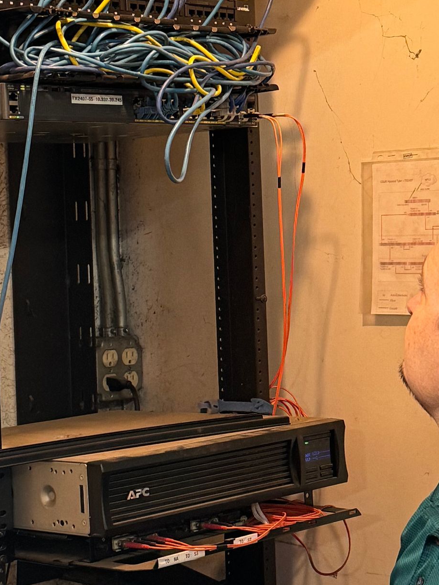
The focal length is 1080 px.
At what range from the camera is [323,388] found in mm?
2414

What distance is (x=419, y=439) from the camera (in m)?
2.23

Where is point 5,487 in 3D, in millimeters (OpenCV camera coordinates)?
(-329, 299, 1692)

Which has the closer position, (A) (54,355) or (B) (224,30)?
(B) (224,30)

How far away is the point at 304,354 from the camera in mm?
2442

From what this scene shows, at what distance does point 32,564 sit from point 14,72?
106cm

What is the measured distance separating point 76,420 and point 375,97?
0.92 meters

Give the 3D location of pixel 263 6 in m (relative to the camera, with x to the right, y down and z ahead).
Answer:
(0.10, -0.67, 2.50)

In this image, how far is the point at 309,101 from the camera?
2406mm

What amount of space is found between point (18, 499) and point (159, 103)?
66 cm

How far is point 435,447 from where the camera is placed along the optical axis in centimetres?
219

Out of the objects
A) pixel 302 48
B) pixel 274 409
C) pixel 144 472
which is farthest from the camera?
pixel 302 48

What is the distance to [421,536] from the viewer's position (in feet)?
4.26

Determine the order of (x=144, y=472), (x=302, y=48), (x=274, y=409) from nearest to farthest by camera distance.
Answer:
1. (x=144, y=472)
2. (x=274, y=409)
3. (x=302, y=48)

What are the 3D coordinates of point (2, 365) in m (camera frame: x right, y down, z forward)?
(-0.48, 0.16, 2.41)

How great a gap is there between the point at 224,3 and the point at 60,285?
0.85 metres

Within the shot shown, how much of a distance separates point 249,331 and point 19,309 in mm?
646

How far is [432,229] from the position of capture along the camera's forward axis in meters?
2.20

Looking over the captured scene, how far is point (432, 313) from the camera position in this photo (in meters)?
1.25

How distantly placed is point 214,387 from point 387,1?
0.96 m

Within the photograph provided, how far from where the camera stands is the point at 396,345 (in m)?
2.27

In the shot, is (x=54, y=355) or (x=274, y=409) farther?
(x=54, y=355)

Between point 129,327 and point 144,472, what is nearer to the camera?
point 144,472
